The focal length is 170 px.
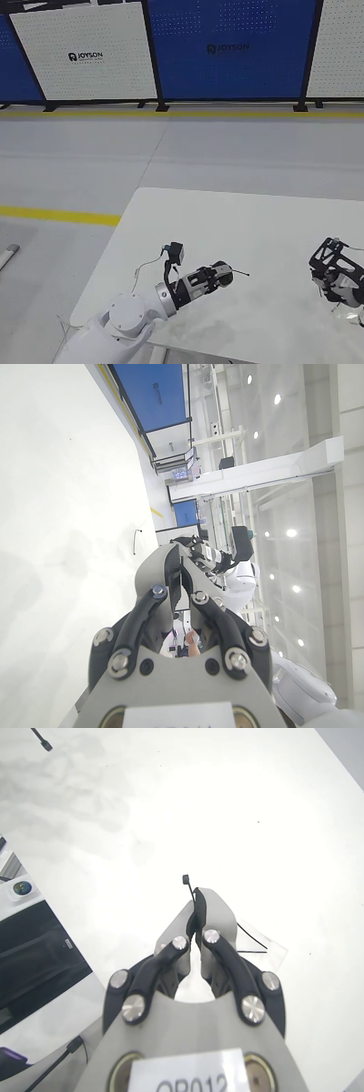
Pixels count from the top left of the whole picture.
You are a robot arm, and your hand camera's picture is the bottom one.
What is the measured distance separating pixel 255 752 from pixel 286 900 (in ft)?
0.945

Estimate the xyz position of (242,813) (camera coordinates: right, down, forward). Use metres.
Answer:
(0.111, -0.174, 0.260)

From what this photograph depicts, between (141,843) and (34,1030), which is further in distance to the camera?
(34,1030)

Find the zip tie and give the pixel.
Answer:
[186, 881]

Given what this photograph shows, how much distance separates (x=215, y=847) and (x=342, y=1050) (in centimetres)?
38.5

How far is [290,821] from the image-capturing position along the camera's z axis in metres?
0.256

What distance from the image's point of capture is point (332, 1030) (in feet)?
0.745

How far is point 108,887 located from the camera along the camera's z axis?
25.4cm

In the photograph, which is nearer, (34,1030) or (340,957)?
(340,957)

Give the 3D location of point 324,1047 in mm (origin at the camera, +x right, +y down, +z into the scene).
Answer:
(224, 214, 226)

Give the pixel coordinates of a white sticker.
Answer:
(189, 1069)

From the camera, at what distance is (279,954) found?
0.240 m

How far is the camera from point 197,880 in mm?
254

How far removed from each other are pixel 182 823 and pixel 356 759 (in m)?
0.396

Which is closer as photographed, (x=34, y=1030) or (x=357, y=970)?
(x=357, y=970)

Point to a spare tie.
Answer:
[253,937]

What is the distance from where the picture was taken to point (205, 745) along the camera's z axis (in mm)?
270

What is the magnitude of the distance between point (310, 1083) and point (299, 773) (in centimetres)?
53.1

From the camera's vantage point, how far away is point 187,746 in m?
0.270

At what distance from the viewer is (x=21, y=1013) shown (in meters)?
0.592

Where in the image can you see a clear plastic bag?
(276, 952)
